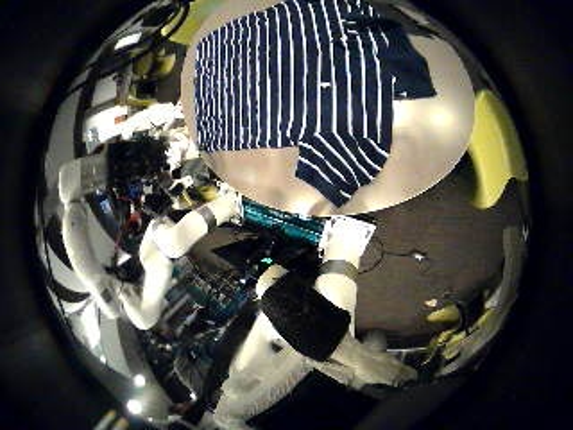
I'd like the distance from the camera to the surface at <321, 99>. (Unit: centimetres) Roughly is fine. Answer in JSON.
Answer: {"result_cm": 20}
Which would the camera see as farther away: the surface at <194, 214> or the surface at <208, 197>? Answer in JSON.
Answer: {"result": "surface at <208, 197>"}
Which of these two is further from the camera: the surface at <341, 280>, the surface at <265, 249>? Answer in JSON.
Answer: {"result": "surface at <265, 249>"}
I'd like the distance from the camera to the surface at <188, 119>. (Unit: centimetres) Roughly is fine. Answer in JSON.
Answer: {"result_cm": 38}
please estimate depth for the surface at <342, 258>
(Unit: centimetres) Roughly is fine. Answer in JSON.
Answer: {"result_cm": 29}
